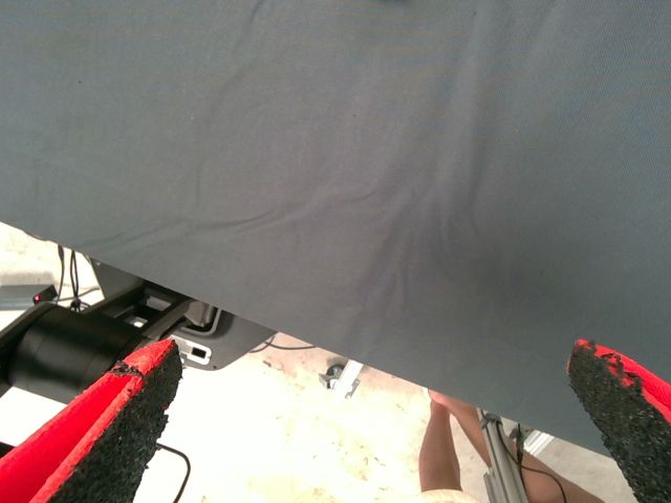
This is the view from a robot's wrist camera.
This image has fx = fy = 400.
**Question:** From the camera, how far is the surface at (421, 276)? A rough figure will do. Say it as you would aloud.
**Answer:** three hundred one millimetres

**Question:** Determine whether the surface at (459, 212) is located at a distance greater than 130 millimetres from the camera. Return a boolean.
**Answer:** true

**Question:** Depth estimate for the surface at (130, 125), please. A rough figure will do. Say it as you would aloud.
**Answer:** two hundred seventy-nine millimetres

**Question:** In this image, is the surface at (73, 111) over 200 millimetres away from the camera? Return a boolean.
**Answer:** true

